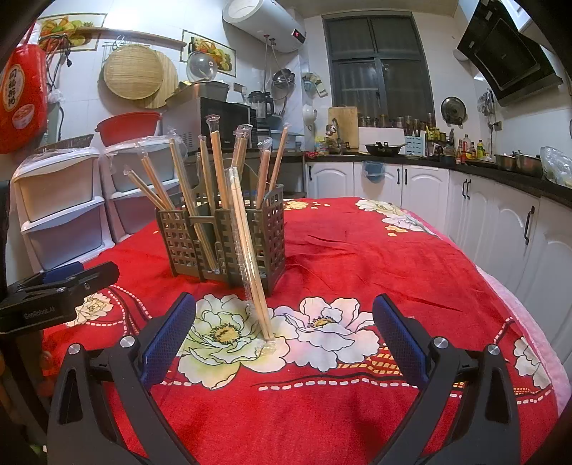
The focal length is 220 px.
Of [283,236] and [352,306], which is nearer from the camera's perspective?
[352,306]

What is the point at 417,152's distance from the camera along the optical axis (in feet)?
5.89

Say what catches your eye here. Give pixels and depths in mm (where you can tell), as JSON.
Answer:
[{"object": "red flowered tablecloth", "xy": [358, 257], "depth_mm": 307}, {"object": "holder", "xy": [229, 246]}]

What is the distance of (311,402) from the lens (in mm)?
121

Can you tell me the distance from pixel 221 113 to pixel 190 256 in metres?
0.93

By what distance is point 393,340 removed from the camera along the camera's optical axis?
81 mm

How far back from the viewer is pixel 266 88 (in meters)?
1.80

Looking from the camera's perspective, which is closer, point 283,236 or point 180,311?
point 180,311

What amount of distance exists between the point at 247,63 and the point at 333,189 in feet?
4.62

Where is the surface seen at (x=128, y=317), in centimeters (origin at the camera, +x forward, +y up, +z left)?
(21.0, -10.2, 19.4)

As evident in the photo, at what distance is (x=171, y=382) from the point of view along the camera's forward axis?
0.13 meters

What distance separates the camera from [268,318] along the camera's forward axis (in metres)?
0.20

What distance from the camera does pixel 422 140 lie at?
174.7 cm

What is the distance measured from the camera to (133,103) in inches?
30.69

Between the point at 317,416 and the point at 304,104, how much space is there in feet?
7.78

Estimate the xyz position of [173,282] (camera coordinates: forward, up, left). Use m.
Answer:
(0.287, -0.069, 0.162)

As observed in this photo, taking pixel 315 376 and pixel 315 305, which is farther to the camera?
pixel 315 305

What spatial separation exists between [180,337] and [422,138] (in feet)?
7.97
